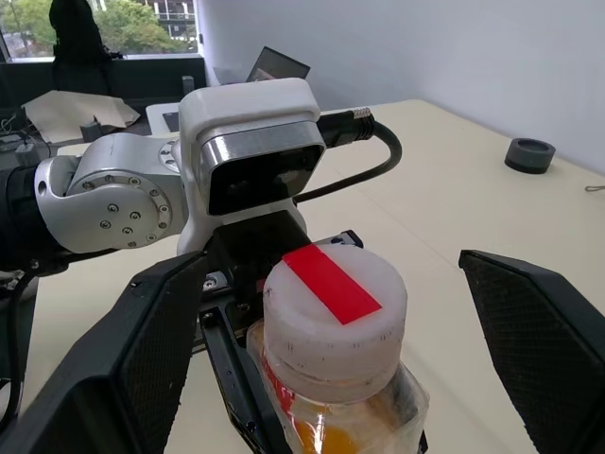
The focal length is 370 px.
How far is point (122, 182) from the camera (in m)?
0.202
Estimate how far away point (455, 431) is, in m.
0.248
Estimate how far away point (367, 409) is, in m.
0.102
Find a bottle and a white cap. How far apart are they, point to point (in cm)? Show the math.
Bottle: pixel (343, 392), depth ≈ 9.7 cm
White cap: pixel (331, 361), depth ≈ 9.1 cm
Gap across the image ≈ 1.1 cm
Depth gap = 9.7 − 9.1 = 0.6 cm
Distance = √(gap across the image² + depth gap²) = √(1.1² + 0.6²) = 1.3 cm
